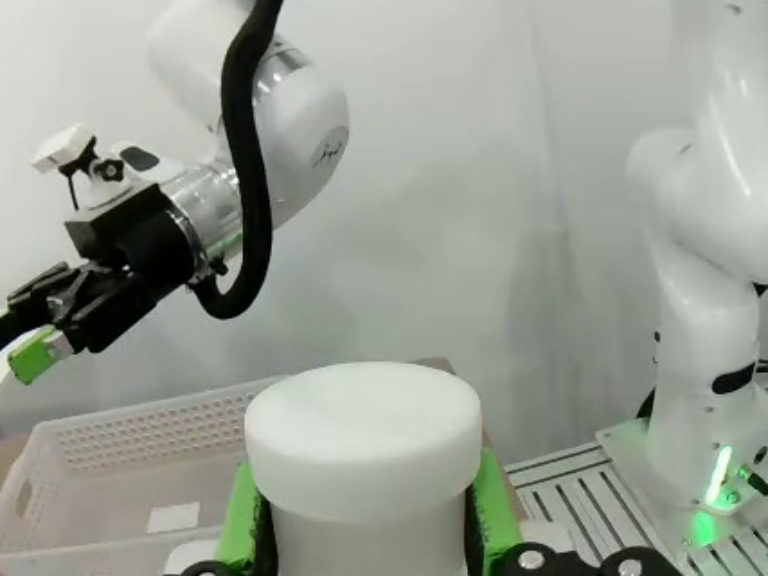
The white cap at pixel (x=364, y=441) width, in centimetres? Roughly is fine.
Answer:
roughly 5 centimetres
